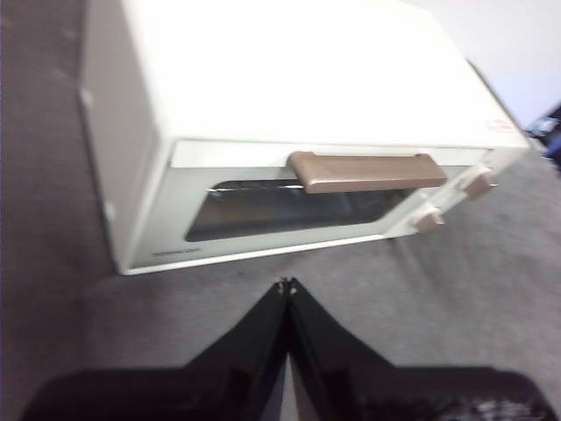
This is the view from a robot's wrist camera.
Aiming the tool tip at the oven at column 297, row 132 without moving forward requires 5 mm to the right and 31 mm up.
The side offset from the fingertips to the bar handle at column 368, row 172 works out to 54 mm to the right.
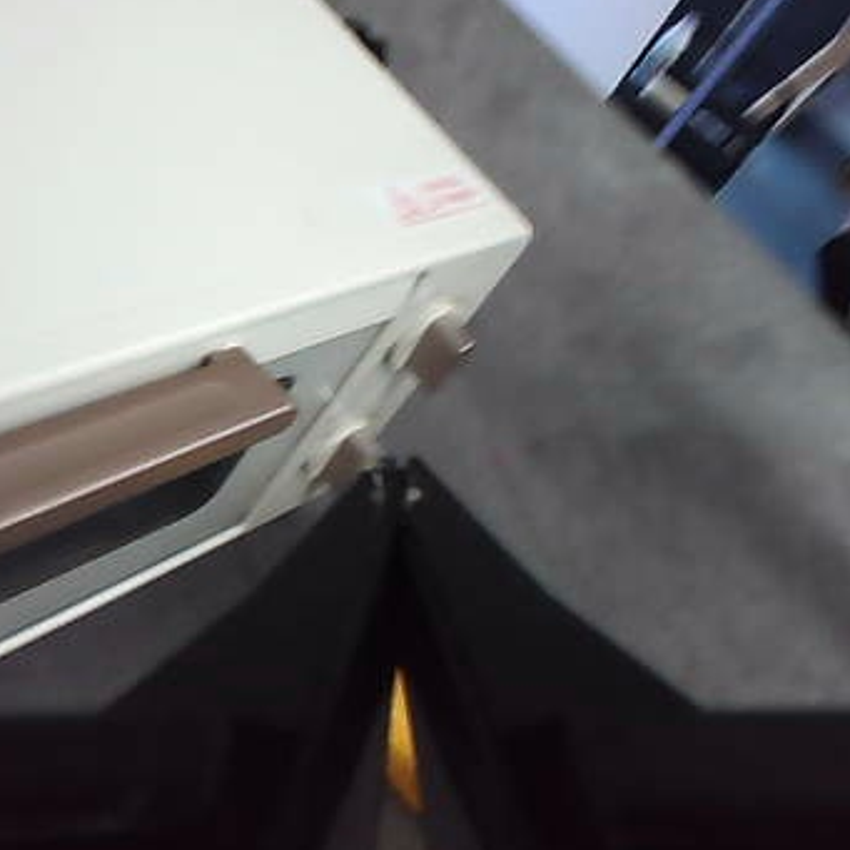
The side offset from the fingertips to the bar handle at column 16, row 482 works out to 88 mm to the left.
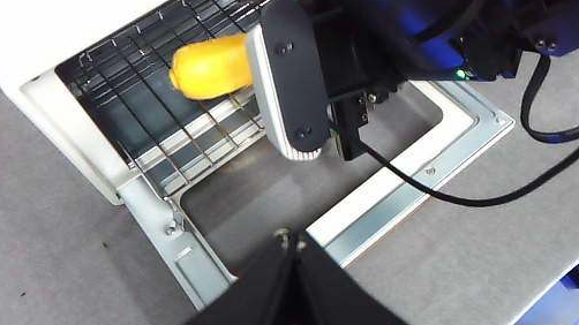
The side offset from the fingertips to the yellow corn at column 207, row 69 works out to 58 mm to the left.
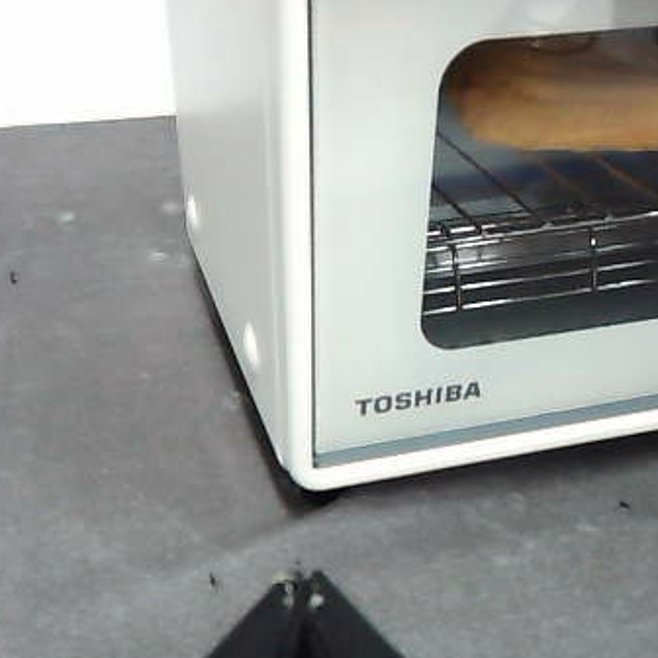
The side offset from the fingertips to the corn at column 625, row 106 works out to 121 mm to the right.
